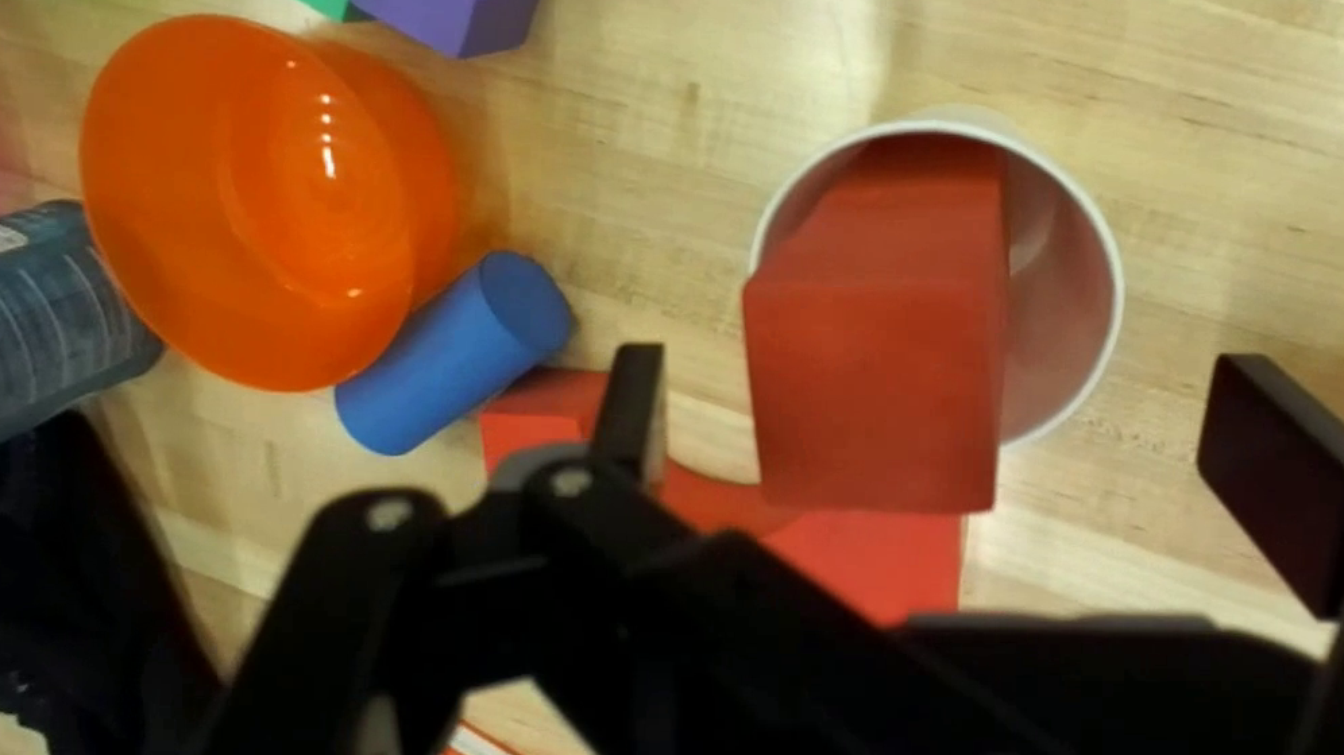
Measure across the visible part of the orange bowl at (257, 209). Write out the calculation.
Real size ≈ 11.9 cm
Edges: (79, 158), (449, 257)
Size in the image = √((449 − 79)² + (257 − 158)²) = 383 px
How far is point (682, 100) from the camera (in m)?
0.31
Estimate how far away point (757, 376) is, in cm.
15.3
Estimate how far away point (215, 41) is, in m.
0.30
